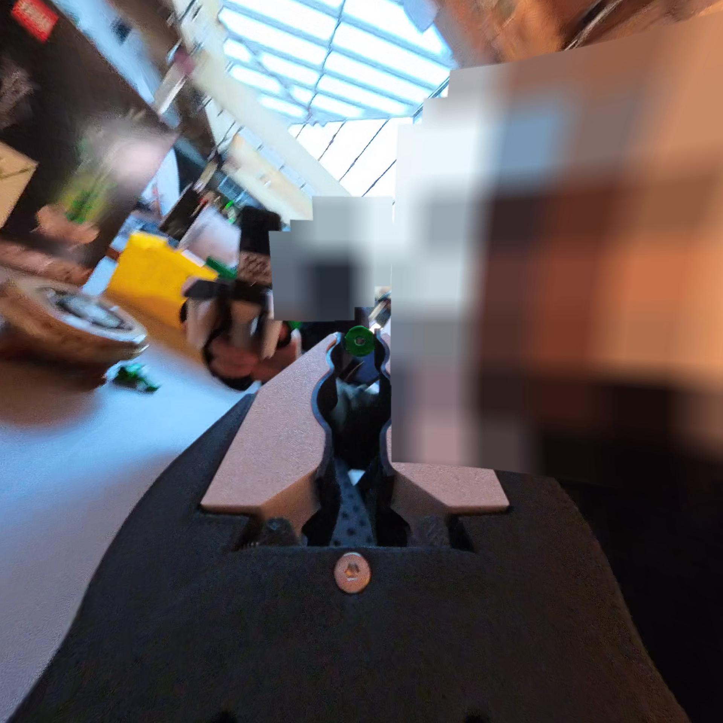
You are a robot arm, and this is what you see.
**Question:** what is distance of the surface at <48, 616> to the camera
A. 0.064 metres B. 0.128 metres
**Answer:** B.

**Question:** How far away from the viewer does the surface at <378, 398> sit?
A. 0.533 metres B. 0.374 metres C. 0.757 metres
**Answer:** A.

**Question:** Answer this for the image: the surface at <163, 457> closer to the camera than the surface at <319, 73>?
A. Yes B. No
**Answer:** A.

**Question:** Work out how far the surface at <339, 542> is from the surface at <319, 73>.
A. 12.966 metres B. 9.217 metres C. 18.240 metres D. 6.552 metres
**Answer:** D.

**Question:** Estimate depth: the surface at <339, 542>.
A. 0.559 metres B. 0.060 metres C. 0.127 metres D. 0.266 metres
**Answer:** D.

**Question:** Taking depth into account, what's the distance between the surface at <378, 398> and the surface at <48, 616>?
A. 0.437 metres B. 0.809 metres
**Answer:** A.

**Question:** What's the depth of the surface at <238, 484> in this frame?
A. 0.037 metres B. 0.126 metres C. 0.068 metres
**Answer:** C.

